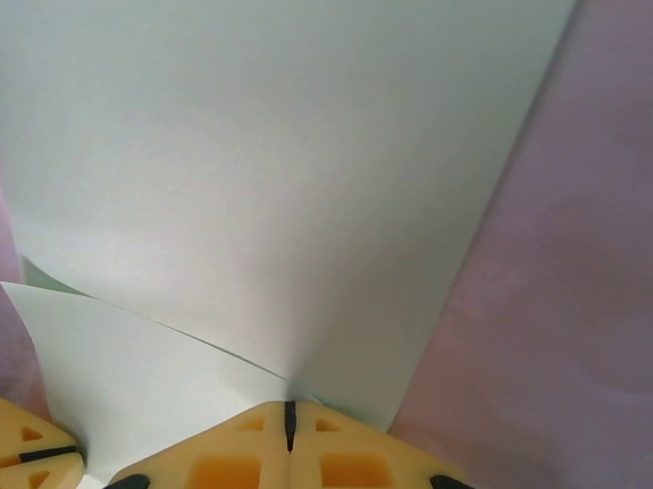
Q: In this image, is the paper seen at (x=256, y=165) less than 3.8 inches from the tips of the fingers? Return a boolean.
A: true
